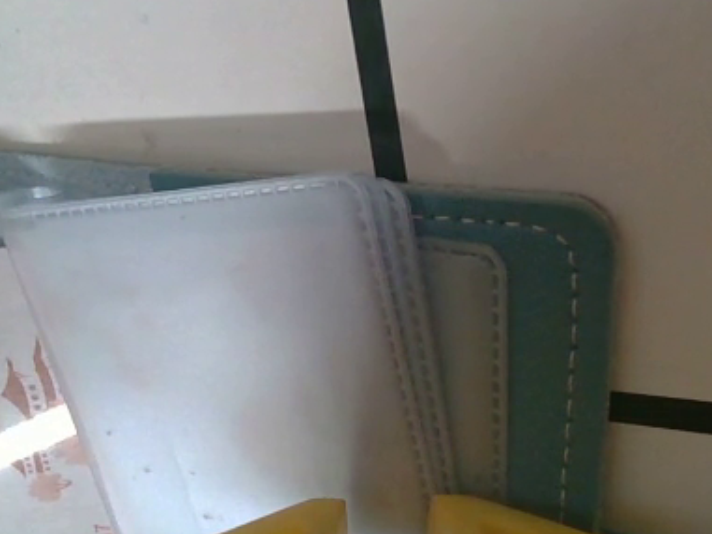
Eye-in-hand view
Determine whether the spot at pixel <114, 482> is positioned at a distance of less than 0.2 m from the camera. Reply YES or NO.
YES
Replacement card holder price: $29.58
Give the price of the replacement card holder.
The replacement card holder costs $29.58.
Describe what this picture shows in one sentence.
An open teal holder with pale stitching and cloudy clear plastic sleeves lies on a light surface with black lines, with yellow gripper tips at the bottom edge.
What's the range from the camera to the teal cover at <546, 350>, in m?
0.078 m
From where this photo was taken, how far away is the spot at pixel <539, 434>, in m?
0.082 m
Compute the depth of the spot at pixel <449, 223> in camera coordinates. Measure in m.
0.078 m
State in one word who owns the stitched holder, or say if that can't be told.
Unknown
